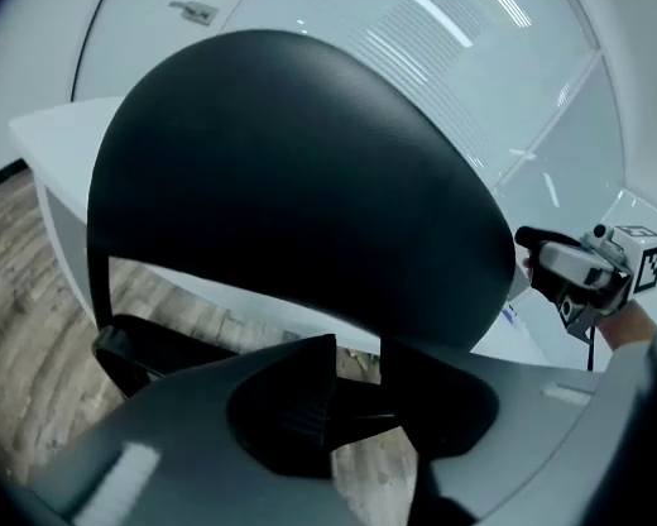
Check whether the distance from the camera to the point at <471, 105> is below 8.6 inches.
no

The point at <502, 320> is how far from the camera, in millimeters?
About 681 millimeters from the camera.

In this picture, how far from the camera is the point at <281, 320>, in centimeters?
It's 18.7 centimeters away.

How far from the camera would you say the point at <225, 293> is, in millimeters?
Approximately 170 millimeters.

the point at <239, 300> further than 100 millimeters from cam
yes

